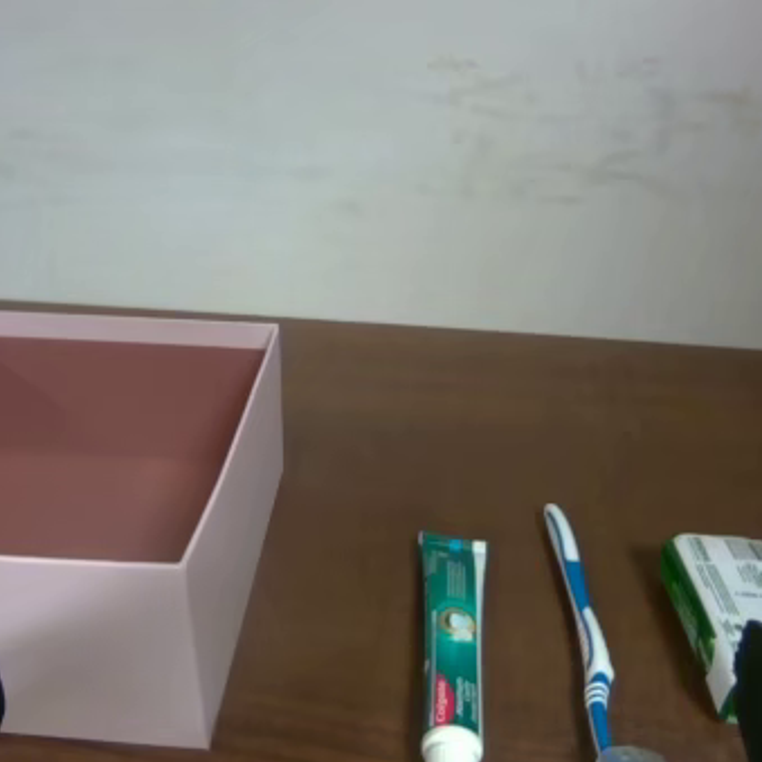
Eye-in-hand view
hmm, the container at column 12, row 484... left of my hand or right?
left
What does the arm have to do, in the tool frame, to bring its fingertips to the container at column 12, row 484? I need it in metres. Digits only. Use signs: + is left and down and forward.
0.20, 0.15, 0.29
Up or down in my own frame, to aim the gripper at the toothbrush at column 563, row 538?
down
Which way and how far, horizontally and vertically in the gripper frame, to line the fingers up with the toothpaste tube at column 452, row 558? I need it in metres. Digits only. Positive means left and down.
-0.05, 0.14
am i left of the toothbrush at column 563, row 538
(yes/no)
Yes
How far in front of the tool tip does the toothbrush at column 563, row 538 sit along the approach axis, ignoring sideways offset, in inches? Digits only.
9
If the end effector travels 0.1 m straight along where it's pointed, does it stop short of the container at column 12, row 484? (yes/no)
Yes
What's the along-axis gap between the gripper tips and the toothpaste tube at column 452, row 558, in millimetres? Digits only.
215
